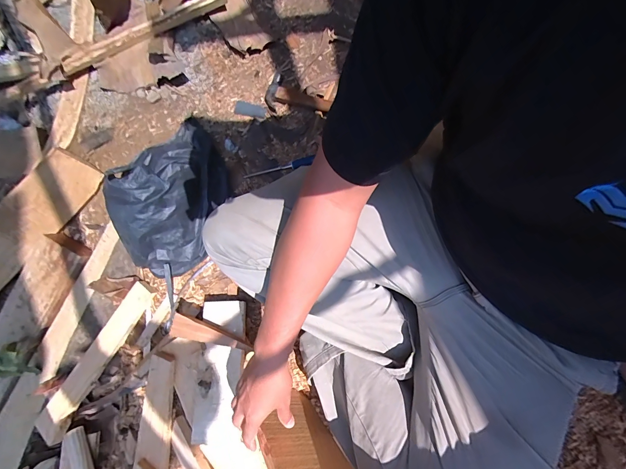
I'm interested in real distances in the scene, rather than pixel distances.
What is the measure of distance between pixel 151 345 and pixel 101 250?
256mm

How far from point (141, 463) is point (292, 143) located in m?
0.780

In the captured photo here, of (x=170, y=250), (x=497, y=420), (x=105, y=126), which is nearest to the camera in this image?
(x=497, y=420)

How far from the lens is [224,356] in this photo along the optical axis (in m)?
0.600

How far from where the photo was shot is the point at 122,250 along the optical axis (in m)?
0.704

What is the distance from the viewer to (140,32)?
2.340 ft

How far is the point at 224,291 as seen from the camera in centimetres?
70.0

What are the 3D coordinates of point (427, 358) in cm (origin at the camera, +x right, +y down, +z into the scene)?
(17.4, 19.0, 45.2)

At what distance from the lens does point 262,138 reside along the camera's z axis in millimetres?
727

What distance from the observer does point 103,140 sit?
0.746 meters

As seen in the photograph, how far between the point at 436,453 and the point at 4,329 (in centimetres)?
95.2

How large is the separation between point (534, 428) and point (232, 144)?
0.760 metres

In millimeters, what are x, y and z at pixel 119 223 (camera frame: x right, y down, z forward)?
(-414, -23, 634)

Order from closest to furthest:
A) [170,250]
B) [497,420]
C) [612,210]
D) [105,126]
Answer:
[612,210] → [497,420] → [170,250] → [105,126]

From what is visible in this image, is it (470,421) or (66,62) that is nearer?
(470,421)

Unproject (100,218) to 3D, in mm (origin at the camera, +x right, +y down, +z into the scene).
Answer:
(-540, -40, 752)

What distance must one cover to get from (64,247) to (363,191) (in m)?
0.751

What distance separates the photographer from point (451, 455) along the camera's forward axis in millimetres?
393

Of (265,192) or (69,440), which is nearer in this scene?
(265,192)

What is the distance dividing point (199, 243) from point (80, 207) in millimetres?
335

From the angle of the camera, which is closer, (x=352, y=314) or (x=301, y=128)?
(x=352, y=314)

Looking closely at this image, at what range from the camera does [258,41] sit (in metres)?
0.711

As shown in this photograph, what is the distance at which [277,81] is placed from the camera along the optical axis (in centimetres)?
73.4
